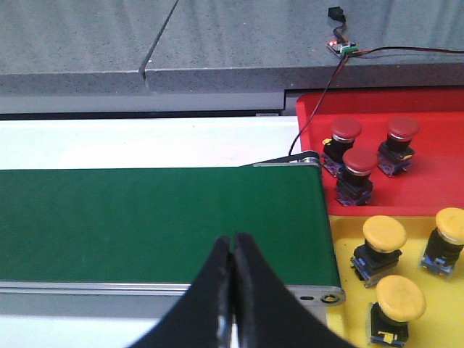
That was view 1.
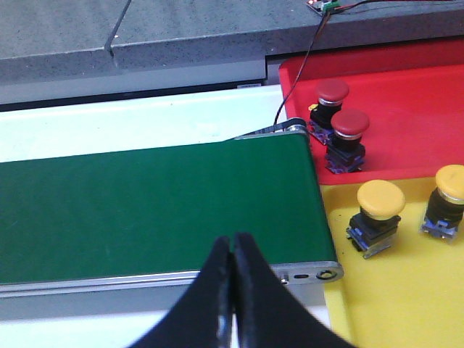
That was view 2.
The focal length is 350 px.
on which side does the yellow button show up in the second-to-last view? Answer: Right
